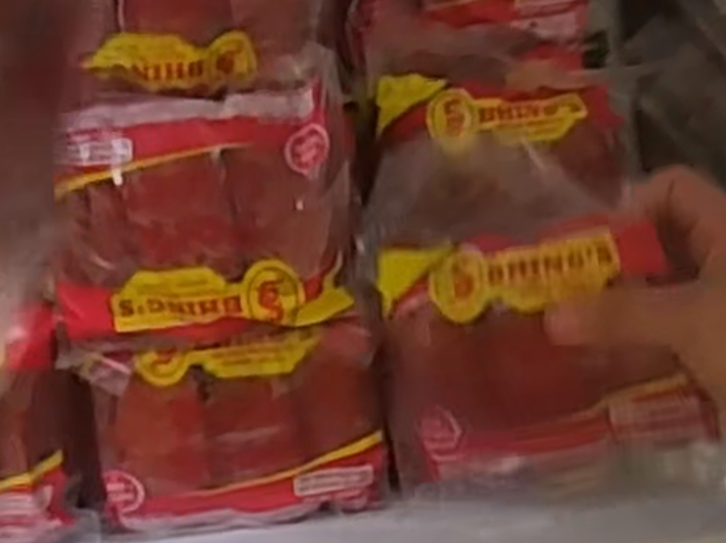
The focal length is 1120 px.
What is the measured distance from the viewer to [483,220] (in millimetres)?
470

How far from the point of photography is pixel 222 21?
46.6 cm

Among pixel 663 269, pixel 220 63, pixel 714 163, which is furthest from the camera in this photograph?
pixel 714 163

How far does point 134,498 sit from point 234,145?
15.7 cm

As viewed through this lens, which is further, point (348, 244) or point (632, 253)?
point (348, 244)

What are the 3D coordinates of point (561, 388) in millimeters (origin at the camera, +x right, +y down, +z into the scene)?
(78, 46, 442)

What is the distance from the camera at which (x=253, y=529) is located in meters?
0.482

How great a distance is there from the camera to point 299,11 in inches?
18.67

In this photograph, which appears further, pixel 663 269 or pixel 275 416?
pixel 275 416

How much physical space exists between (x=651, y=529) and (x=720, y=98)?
446 mm

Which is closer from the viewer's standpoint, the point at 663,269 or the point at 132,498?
the point at 663,269

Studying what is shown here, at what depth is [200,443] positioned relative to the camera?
1.575 ft

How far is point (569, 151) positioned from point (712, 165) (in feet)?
1.168

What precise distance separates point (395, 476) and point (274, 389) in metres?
0.068

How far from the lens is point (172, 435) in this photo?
47.9cm

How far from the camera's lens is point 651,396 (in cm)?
43.9

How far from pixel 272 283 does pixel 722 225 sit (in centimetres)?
17.6

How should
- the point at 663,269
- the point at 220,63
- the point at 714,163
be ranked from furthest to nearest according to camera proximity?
the point at 714,163, the point at 220,63, the point at 663,269

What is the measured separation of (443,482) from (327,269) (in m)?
0.104

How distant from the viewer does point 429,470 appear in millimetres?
483

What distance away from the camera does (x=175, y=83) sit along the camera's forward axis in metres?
0.462

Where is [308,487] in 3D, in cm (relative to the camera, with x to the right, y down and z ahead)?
(-2.3, 9.2, 48.8)

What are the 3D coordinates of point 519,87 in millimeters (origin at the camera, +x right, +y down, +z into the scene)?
(73, -86, 517)
